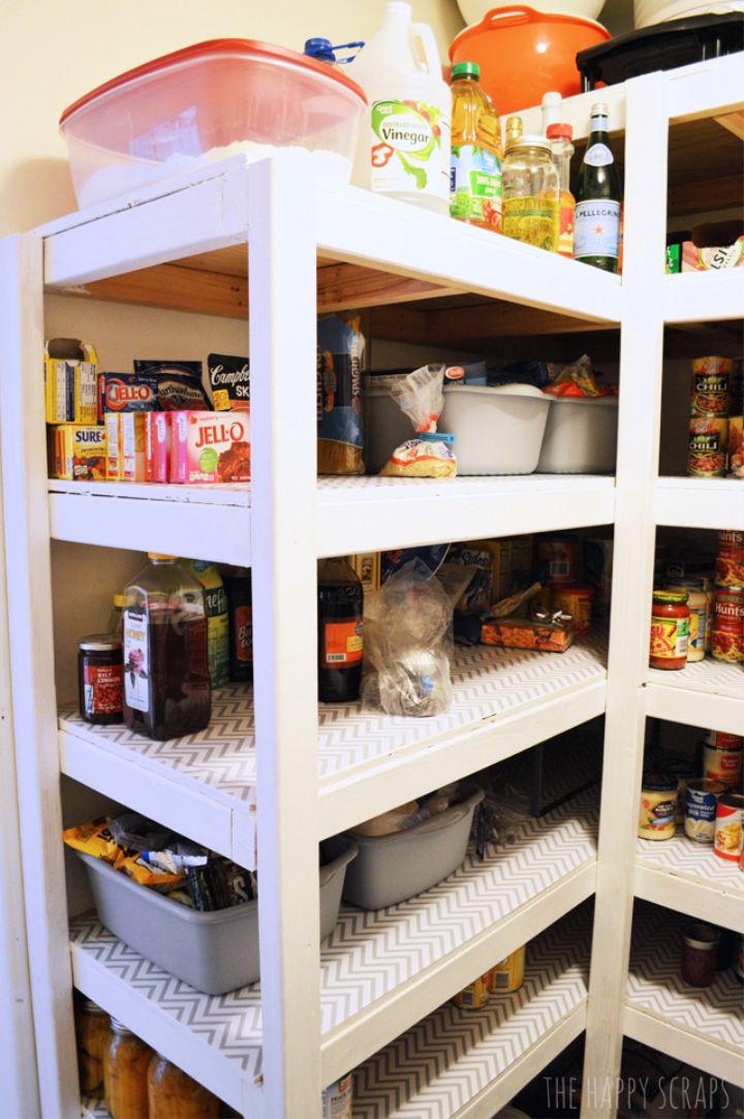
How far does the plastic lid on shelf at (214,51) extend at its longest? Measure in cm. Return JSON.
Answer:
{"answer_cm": 38}
